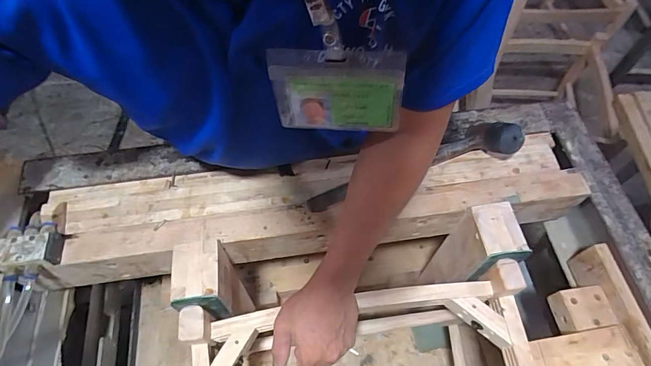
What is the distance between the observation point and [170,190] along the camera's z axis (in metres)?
0.619

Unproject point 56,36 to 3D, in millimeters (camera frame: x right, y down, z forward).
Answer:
(-184, -100, 273)

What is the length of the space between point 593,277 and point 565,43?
5.005ft

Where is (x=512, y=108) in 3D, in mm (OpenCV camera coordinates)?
(336, -134, 715)

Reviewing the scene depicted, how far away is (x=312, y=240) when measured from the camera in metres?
0.615

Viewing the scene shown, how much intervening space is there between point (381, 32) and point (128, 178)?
0.507m

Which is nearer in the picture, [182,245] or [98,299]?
[182,245]

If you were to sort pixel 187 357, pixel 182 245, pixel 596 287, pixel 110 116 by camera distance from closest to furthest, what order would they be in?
pixel 182 245, pixel 596 287, pixel 187 357, pixel 110 116

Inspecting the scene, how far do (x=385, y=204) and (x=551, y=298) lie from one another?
36.3 centimetres

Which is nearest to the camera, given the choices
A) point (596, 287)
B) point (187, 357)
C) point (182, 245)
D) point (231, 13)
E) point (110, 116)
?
point (231, 13)

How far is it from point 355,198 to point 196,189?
278 mm

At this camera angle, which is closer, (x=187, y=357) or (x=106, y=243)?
(x=106, y=243)

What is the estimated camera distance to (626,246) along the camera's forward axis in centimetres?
57.8

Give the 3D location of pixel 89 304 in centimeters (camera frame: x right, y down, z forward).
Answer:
(-55.9, 28.7, 94.3)

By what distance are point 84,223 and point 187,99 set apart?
362 mm

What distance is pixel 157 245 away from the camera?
0.572 m

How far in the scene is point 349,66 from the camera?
28.9cm

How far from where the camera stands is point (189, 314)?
1.657 feet

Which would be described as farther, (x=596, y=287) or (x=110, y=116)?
(x=110, y=116)

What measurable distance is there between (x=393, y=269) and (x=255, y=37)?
76.8 cm

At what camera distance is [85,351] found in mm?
895

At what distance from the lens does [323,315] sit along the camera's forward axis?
1.668 ft

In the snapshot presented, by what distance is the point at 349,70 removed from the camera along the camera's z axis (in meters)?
0.291
